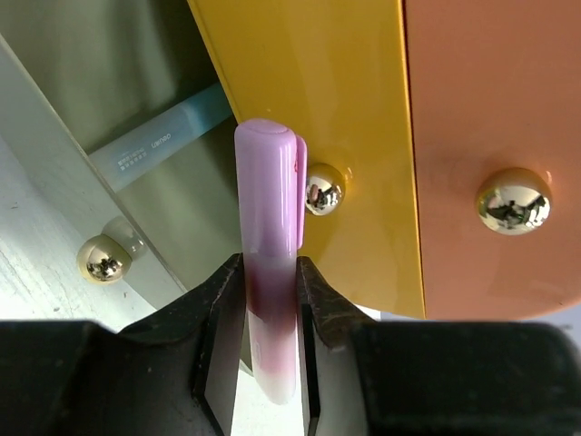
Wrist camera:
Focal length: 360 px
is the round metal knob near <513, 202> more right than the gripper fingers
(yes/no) Yes.
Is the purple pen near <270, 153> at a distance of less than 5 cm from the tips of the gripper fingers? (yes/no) No.
